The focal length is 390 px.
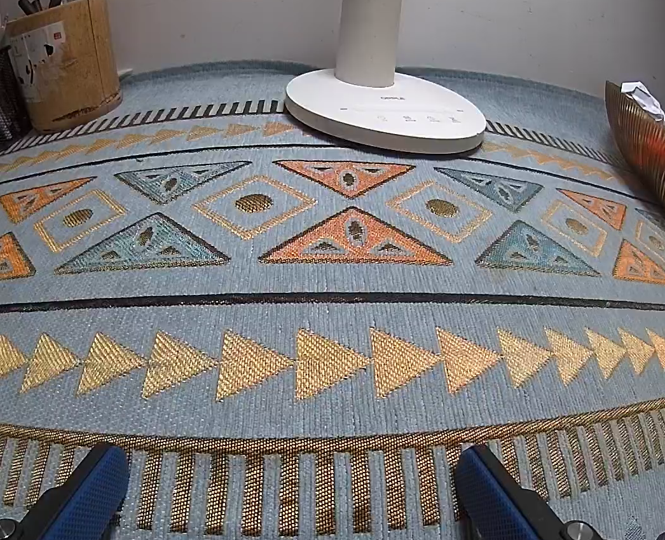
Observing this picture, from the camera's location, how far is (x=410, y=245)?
18.2 cm

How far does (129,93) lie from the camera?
32.9cm

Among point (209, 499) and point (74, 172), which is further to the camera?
point (74, 172)

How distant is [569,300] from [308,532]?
15.9 centimetres

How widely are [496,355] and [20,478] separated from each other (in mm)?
181

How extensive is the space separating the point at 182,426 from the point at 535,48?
47.4cm

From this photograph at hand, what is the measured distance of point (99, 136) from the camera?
257 millimetres

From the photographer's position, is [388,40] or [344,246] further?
[388,40]

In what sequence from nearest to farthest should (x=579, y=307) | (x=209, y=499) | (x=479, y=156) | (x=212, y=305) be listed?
(x=209, y=499) → (x=212, y=305) → (x=579, y=307) → (x=479, y=156)

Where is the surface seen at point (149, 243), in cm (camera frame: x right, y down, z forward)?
(-8.4, -1.4, 16.9)

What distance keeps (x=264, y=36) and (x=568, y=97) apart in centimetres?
34.8

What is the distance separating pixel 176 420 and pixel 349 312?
2.94 inches

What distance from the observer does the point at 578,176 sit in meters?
0.281

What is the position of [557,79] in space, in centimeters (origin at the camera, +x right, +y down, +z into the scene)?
(26.8, -23.4, 36.9)

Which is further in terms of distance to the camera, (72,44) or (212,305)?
(72,44)

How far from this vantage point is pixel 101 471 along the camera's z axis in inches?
3.11

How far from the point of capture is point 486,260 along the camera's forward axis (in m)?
0.181

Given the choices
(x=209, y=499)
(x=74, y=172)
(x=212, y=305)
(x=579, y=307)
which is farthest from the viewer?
(x=74, y=172)

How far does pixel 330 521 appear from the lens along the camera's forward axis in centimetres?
9.4

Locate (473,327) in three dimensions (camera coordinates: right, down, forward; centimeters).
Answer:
(5.8, 2.2, 15.1)

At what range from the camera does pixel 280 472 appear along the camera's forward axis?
0.103 metres

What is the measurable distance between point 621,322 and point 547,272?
0.167 ft

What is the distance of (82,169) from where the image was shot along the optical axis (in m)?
0.220
